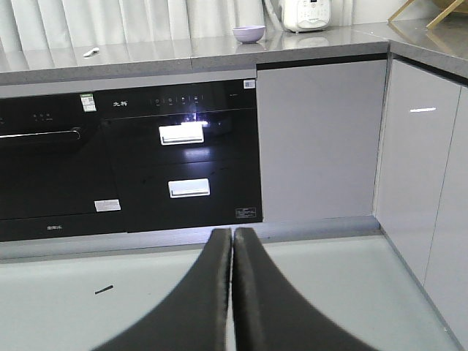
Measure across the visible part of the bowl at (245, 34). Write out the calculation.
Real span ≈ 11.8 cm
Endpoints: (234, 35), (264, 34)
Apparent span = √((264 - 234)² + (35 - 34)²) = 30 px
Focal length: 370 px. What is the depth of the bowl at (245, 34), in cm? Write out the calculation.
Distance = focal length · real span / apparent span = 370 · 11.8 / 30 = 145.5 cm
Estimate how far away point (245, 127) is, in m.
1.40
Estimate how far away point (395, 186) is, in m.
1.33
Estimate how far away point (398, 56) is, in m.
1.23
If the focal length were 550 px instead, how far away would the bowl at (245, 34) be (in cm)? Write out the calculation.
Distance = focal length · real span / apparent span = 550 · 11.8 / 30 = 216.3 cm
